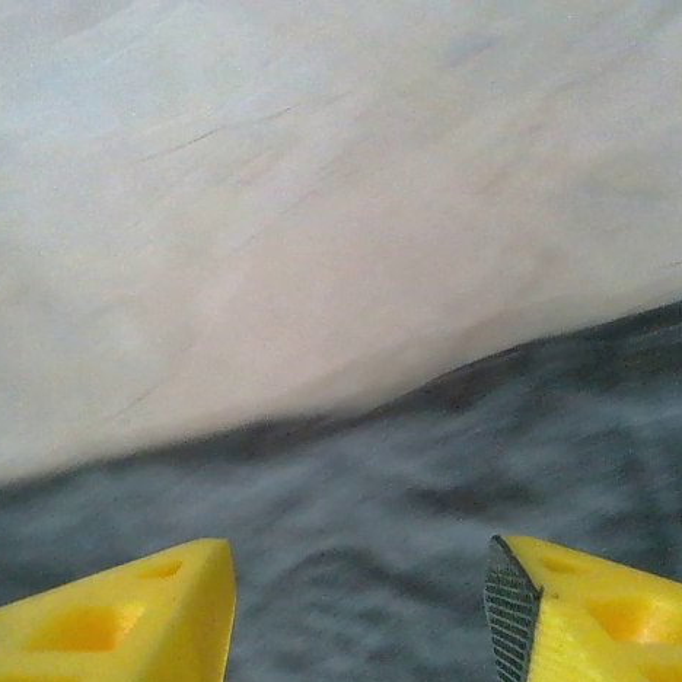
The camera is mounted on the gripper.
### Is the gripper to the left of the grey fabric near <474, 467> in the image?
yes

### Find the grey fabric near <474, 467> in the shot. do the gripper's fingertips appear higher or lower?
lower

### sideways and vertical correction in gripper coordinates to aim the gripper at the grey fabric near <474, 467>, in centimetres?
right by 3.3 centimetres, then down by 2.9 centimetres

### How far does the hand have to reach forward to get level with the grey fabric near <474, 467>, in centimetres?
6.3 centimetres

